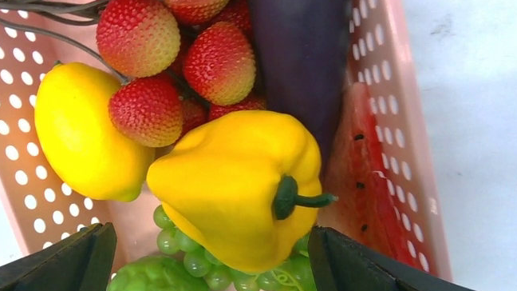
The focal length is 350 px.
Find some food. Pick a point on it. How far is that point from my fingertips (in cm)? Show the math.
Where the fingertips would meet: pixel (210, 230), depth ~ 14.9 cm
Food: pixel (136, 31), depth ~ 15.2 cm
Forward = object depth - fingertip depth = 15.2 - 14.9 = 0.3 cm
Right of the fingertips ~ -3.3 cm
Down from the fingertips ~ -8.7 cm
Distance = sqrt(forward**2 + right**2 + down**2) = sqrt(0.3**2 + (-3.3)**2 + (-8.7)**2) = 9.3 cm
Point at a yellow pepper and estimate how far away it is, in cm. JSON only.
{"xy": [235, 184], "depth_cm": 14.2}
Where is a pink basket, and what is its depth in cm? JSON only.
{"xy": [2, 56], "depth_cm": 20.5}
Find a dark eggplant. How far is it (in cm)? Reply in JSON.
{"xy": [301, 23], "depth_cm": 15.3}
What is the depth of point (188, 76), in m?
0.178
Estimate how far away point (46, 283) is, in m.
0.090
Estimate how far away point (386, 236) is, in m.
0.164
